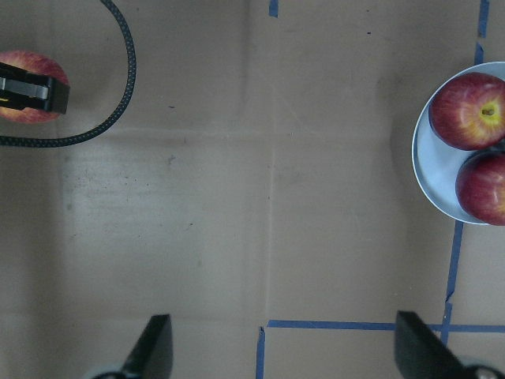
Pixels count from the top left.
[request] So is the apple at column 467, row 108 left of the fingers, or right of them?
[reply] right
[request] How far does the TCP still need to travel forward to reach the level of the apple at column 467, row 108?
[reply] 21.0 cm
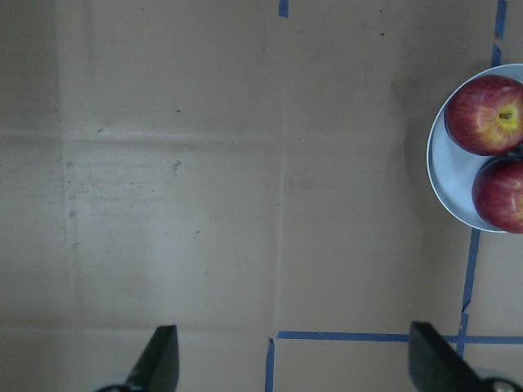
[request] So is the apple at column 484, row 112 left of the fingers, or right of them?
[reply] right
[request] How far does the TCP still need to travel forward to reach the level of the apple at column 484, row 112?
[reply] 21.0 cm
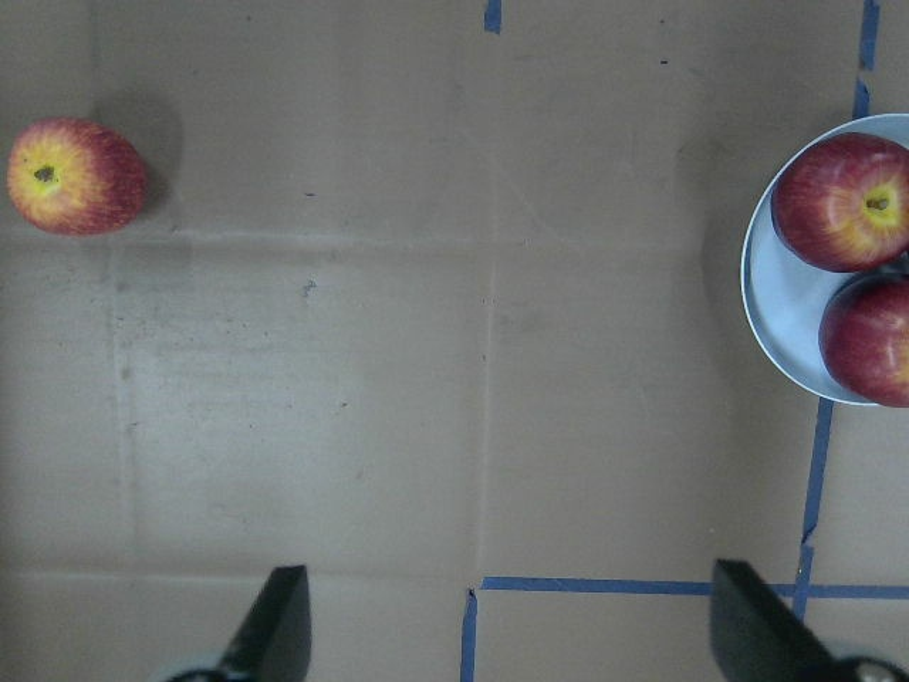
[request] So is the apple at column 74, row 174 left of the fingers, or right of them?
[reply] left
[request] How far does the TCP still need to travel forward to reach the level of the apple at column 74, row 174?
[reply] 22.0 cm
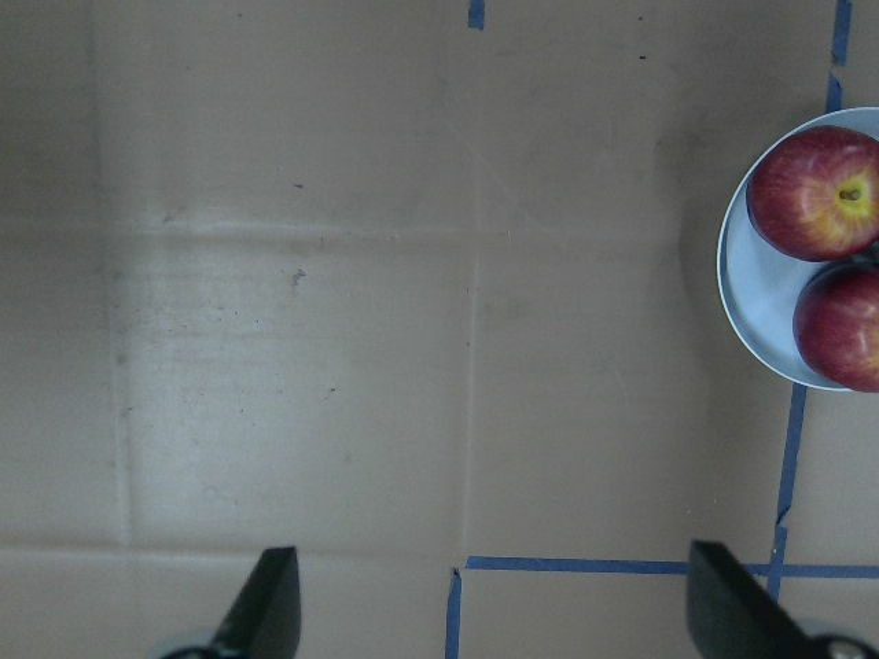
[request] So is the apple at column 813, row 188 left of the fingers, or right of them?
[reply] right
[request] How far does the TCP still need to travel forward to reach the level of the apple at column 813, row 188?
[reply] 21.0 cm
